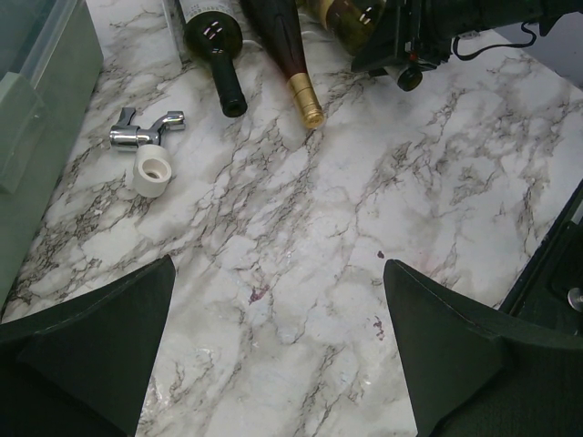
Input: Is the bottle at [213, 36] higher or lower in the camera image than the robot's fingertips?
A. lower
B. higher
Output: B
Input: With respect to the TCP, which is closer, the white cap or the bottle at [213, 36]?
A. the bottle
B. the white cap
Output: B
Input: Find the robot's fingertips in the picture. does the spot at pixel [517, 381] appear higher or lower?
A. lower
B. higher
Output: A
